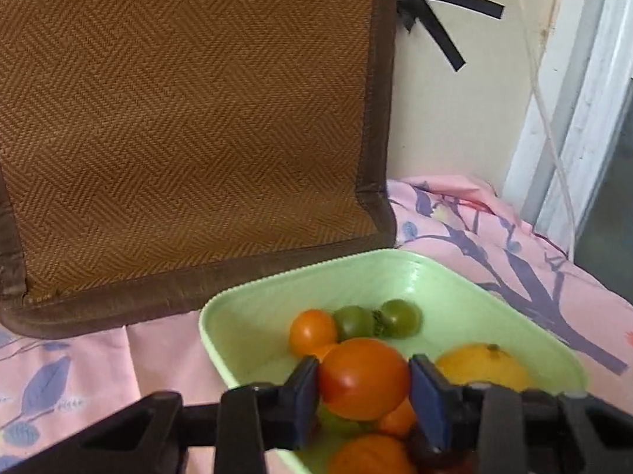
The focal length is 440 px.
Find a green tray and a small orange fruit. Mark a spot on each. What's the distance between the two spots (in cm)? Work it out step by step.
Green tray: pixel (524, 324), depth ≈ 26.0 cm
Small orange fruit: pixel (313, 331), depth ≈ 24.9 cm
Offset in the image plane ≈ 12.9 cm
Depth offset = 26.0 − 24.9 = 1.1 cm
Straight-line distance = √(offset in the image plane² + depth offset²) = √(12.9² + 1.1²) = 12.9 cm
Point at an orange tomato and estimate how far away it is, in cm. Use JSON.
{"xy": [364, 378], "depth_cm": 13.6}
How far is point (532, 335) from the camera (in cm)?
25.5
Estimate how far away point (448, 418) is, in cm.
10.3
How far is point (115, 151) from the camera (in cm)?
28.9
